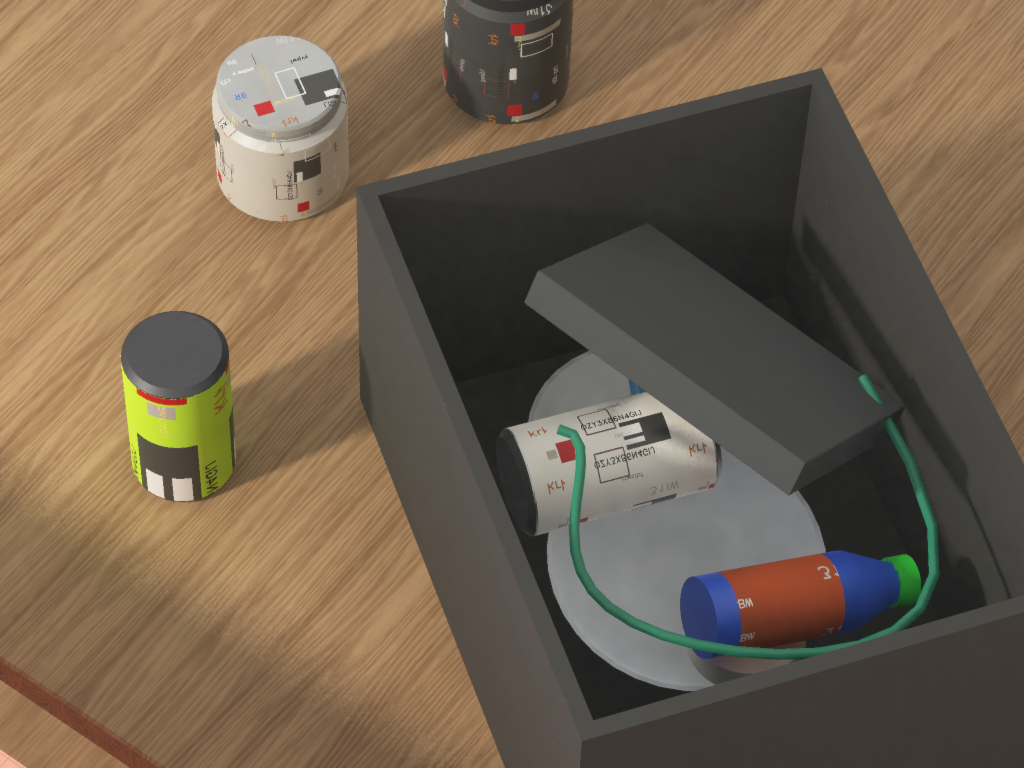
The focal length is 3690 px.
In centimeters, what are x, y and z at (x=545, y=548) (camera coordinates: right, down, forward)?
(2.1, 10.3, 231.9)

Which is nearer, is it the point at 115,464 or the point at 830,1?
the point at 115,464

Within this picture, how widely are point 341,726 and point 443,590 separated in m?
0.11

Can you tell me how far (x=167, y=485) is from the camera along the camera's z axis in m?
2.32

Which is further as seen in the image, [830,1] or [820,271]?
[830,1]

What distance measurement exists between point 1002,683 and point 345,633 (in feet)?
1.39

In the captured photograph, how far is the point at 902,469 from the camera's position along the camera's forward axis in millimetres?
2287

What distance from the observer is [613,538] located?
7.390ft

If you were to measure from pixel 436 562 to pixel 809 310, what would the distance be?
12.15 inches

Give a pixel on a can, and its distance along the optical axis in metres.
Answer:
(179,405), 2.245 metres

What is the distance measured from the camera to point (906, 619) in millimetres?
2106

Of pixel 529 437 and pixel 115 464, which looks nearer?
pixel 529 437

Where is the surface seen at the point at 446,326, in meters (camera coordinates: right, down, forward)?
(-0.041, -0.036, 2.336)

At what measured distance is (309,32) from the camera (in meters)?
2.56

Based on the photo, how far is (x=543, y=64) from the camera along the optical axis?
2.47m

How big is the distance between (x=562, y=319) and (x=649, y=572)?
178 mm

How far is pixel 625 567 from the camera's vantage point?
224.7 centimetres

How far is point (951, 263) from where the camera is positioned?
8.070 feet
